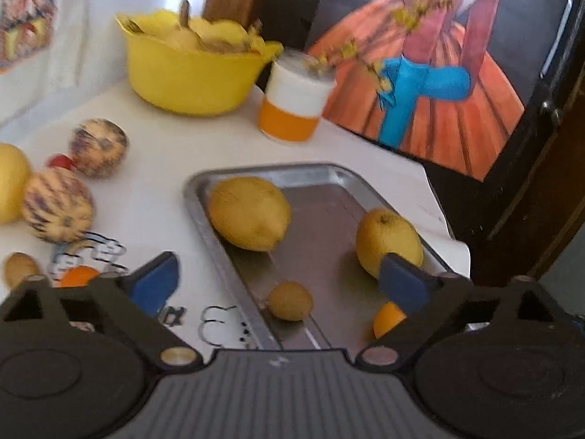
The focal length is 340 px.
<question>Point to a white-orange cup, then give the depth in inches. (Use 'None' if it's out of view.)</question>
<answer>295,106, 16.2 in</answer>
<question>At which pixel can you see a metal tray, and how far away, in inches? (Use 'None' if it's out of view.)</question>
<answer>202,218, 10.3 in</answer>
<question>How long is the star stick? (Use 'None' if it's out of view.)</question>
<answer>None</answer>
